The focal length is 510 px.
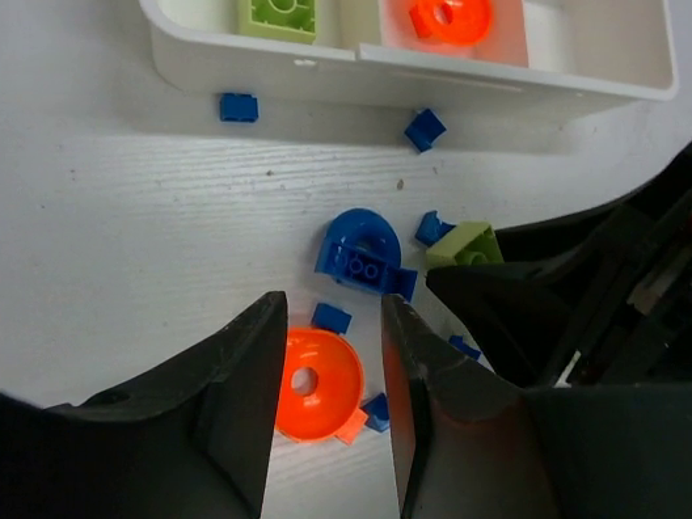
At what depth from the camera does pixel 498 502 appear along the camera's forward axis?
4.7 cm

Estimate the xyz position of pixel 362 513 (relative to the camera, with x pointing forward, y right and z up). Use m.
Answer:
(0.246, 0.008, -0.121)

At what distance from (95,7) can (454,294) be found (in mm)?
201

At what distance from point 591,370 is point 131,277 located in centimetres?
18.3

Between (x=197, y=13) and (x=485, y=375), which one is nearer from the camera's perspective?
(x=485, y=375)

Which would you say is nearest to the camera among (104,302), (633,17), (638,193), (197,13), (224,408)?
(224,408)

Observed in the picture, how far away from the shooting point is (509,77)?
0.223 metres

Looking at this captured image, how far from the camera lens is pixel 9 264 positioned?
196mm

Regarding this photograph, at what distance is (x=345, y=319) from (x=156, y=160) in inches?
4.30

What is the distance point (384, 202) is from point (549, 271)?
10.4 cm

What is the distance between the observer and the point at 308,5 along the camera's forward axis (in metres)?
0.229

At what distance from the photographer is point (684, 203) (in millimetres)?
156

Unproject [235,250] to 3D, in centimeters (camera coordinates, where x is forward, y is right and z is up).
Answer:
(23.1, -4.9, 0.4)

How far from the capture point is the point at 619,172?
1.124 ft

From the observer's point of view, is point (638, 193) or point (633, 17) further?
point (633, 17)

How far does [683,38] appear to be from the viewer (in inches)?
15.25

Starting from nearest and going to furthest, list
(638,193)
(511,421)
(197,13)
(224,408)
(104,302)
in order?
(511,421) < (224,408) < (638,193) < (104,302) < (197,13)

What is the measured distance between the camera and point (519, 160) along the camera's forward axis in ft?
1.002

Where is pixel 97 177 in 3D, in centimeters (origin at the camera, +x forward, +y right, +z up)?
(21.0, -10.1, 3.4)

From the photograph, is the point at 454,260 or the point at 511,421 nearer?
the point at 511,421

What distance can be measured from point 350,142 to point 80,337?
15.0 centimetres

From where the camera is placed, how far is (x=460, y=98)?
0.257 meters
